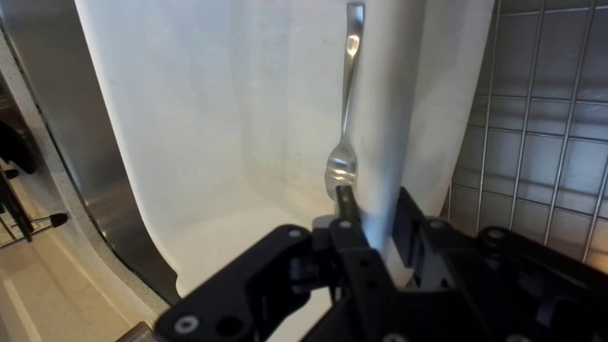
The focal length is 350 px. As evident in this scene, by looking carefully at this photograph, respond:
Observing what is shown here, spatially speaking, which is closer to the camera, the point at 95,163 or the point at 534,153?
the point at 534,153

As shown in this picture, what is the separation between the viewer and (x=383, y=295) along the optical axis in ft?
0.275

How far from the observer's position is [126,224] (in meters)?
0.549

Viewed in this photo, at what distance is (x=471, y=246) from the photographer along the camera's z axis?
11.2cm

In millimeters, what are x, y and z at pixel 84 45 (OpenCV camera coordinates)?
(-312, -178, 490)

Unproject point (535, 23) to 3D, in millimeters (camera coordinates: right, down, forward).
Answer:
(157, -102, 238)

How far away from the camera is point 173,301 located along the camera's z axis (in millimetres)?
420

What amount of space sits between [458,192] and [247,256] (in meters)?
0.269

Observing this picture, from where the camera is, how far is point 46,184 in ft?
1.725

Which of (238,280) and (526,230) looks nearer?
(238,280)

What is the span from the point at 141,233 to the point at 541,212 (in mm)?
529

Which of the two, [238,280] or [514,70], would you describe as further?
[514,70]

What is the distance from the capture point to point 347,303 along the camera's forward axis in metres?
0.087

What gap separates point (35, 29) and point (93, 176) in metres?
0.210

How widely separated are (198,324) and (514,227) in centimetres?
30.5

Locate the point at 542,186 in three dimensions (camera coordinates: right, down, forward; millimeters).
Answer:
(190, 11, 280)

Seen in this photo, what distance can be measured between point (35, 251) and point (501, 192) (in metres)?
0.943

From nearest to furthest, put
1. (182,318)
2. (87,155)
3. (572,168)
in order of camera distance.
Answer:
(182,318), (572,168), (87,155)

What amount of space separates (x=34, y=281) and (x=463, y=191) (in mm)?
809

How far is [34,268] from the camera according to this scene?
740 mm

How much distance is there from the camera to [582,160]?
0.836ft

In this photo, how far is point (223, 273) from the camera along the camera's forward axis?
9.9 centimetres

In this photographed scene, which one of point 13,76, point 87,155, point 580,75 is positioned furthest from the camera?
point 87,155
